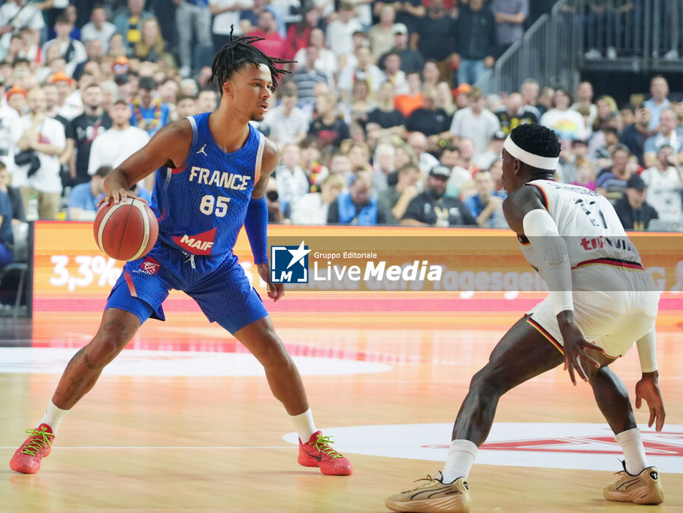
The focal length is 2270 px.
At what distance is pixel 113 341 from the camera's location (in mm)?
10726

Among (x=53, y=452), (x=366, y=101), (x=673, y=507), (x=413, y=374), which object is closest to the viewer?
(x=673, y=507)

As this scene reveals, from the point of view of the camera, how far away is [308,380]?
58.7 feet

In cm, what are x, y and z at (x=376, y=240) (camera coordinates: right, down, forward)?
(44, -20, 2830)

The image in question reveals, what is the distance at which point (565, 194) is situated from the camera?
9579 mm

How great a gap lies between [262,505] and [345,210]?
20133 mm

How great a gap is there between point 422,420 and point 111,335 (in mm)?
4063

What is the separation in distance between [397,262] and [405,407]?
14277mm

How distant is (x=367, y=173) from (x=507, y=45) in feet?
29.8

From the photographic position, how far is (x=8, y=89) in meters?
30.5

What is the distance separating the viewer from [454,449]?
9266 millimetres

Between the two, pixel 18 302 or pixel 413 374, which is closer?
pixel 413 374

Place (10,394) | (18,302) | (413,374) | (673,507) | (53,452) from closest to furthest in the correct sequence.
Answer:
(673,507), (53,452), (10,394), (413,374), (18,302)

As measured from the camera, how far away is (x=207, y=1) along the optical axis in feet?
118

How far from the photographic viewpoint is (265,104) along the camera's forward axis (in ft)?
36.0

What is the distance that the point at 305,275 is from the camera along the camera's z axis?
28187 mm

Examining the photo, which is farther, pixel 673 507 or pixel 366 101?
pixel 366 101

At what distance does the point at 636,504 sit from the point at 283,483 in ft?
5.59

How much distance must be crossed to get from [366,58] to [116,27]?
387cm

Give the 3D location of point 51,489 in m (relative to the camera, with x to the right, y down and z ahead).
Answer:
(-1.27, 1.02, 9.93)

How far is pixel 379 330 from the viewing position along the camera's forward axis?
26.2m

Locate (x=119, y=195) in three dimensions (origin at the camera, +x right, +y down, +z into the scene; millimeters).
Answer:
(-1003, -274, 10257)
